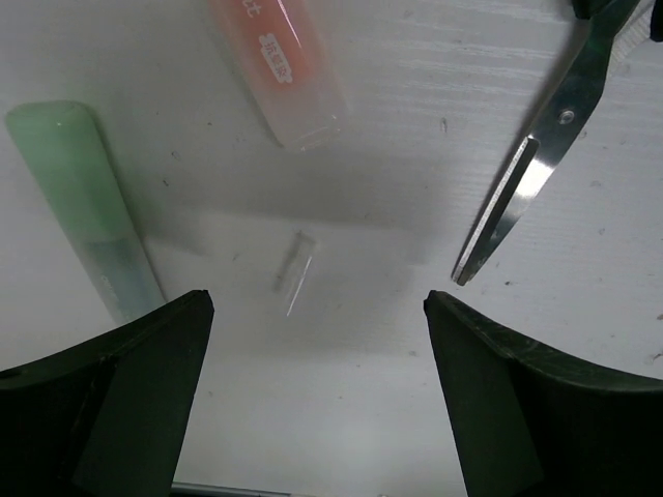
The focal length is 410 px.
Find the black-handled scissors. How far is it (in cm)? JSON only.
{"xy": [529, 186], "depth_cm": 13.3}
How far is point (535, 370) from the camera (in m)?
0.075
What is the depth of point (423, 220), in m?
0.146
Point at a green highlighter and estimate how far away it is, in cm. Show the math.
Position in the image: (88, 197)
Endpoints: (59, 222), (119, 190)
Size in the image = sqrt((119 - 59)^2 + (222 - 190)^2) = 68 px
True size ≈ 2.4 cm
Distance = focal length * true size / size in the image = 410 * 2.4 / 68 = 14.5 cm
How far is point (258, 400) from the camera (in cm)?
22.2
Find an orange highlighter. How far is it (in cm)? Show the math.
Position in the image: (275, 62)
Endpoints: (246, 81), (321, 44)
Size in the image = sqrt((321 - 246)^2 + (81 - 44)^2) = 84 px
True size ≈ 2.3 cm
Distance = focal length * true size / size in the image = 410 * 2.3 / 84 = 11.2 cm
